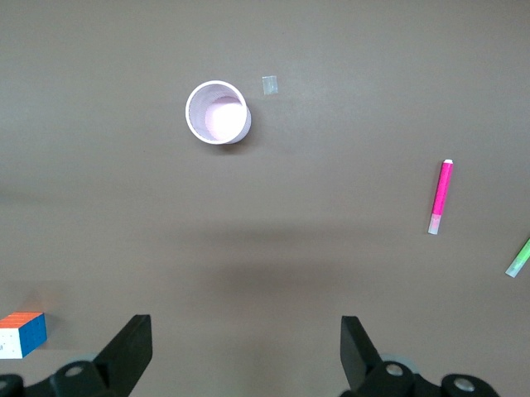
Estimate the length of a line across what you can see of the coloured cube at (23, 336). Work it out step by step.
Physical size ≈ 8.3 cm
Edge pixels: (23, 312), (23, 357)
Size in the image = 357 - 312 = 45 px
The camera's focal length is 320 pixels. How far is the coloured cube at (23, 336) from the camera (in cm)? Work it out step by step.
Depth = focal length · physical size / size in the image = 320 · 8.3 / 45 = 59.0 cm
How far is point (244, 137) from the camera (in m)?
0.557
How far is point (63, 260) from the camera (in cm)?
61.2
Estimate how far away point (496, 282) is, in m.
0.574
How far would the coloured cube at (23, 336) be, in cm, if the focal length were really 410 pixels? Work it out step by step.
Depth = focal length · physical size / size in the image = 410 · 8.3 / 45 = 75.6 cm
